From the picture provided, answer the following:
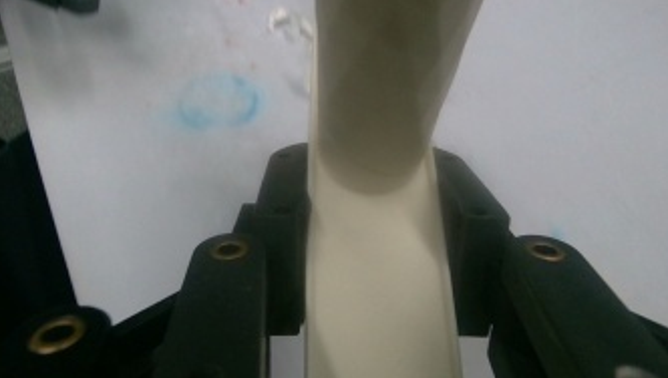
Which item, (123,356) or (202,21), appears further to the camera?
(202,21)

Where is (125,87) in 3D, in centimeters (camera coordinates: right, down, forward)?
(-13.1, -6.4, 26.9)

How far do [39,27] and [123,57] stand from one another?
68 millimetres

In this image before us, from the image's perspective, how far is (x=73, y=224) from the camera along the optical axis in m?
0.223

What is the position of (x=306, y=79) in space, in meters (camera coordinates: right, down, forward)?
(-0.018, -0.072, 0.282)

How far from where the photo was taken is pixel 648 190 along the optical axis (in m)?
0.259

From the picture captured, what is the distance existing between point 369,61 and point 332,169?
0.094 ft

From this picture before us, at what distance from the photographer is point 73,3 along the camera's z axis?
0.766 feet

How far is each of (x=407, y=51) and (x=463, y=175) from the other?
34 mm

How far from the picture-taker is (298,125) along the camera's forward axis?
26.3 centimetres

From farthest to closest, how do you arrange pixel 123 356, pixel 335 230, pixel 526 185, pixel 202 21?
pixel 202 21 → pixel 526 185 → pixel 335 230 → pixel 123 356

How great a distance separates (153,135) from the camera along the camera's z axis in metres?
0.253

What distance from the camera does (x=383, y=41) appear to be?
0.069 m

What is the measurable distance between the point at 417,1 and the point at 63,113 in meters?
0.261

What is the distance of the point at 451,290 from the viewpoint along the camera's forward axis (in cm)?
8.1

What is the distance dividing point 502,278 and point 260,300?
1.59 inches

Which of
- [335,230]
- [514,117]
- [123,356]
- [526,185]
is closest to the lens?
[123,356]

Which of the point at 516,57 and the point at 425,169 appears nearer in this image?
the point at 425,169

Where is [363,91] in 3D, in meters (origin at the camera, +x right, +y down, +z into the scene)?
(0.005, -0.018, 0.078)

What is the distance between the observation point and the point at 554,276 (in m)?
0.067

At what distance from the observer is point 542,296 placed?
0.063 metres

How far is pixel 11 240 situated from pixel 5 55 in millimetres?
1107

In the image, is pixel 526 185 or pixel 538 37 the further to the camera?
pixel 538 37
